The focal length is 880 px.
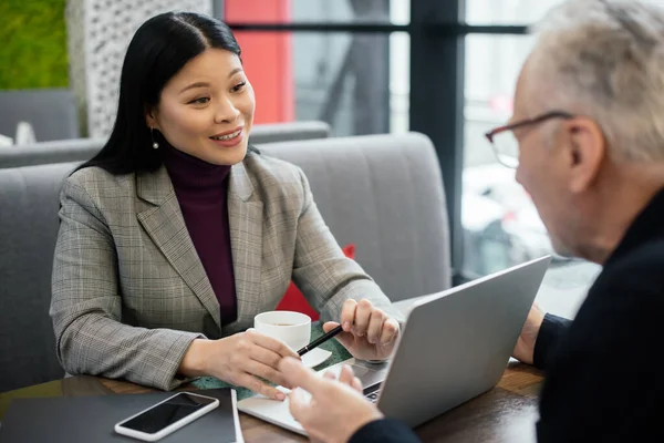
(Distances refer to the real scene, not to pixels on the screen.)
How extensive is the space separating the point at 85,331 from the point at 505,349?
68 cm

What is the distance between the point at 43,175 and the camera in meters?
2.06

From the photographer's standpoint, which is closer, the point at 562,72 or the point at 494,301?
the point at 562,72

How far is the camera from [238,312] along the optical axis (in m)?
1.70

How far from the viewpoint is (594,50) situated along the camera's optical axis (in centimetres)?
86

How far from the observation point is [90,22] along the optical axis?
15.0 feet

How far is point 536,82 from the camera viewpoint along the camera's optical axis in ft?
3.01

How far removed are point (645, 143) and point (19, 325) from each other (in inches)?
62.9

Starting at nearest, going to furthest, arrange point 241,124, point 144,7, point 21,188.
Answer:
point 241,124, point 21,188, point 144,7

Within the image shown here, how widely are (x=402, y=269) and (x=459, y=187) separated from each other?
1147 millimetres

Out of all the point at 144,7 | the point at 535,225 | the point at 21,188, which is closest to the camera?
the point at 21,188

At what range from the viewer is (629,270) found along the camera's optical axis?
79 centimetres

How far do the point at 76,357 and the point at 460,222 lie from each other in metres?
2.42

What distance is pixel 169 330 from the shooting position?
143 centimetres

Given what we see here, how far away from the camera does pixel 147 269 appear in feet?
5.28

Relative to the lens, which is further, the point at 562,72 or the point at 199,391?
the point at 199,391

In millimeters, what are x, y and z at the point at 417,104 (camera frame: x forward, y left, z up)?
(3562, -349, 475)

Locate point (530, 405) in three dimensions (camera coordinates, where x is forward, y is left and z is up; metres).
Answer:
(1.24, -0.28, -0.26)

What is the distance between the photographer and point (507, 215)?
3479 millimetres

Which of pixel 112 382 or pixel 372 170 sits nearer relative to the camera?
pixel 112 382

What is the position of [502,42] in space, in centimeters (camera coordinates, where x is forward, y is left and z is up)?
(331, -65, 68)

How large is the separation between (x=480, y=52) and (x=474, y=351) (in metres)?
2.43

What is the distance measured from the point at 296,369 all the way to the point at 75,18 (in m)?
4.28
